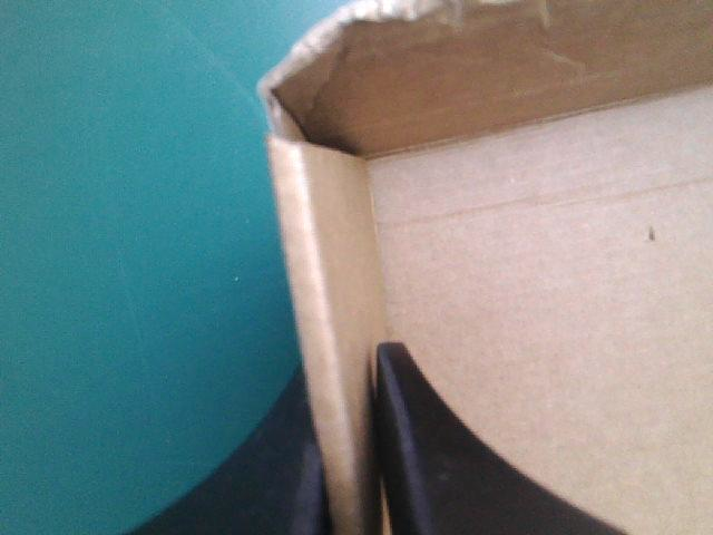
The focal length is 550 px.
The camera is separated from the spot at <94, 256> by 0.21 m.
In this image, the depth of the spot at <216, 156> is roughly 0.20 m.
As the crow flies, the spot at <212, 270> to the spot at <94, 256> is 0.05 m.
The segment joining the spot at <207, 219> and the spot at <87, 341> has a length of 0.07 m.
Measured from the camera, the spot at <168, 447> is 0.21 m away.
From where the picture was taken, the spot at <87, 341> is about 0.21 m away.
From where the picture was taken, the spot at <153, 164> is about 0.20 m away.
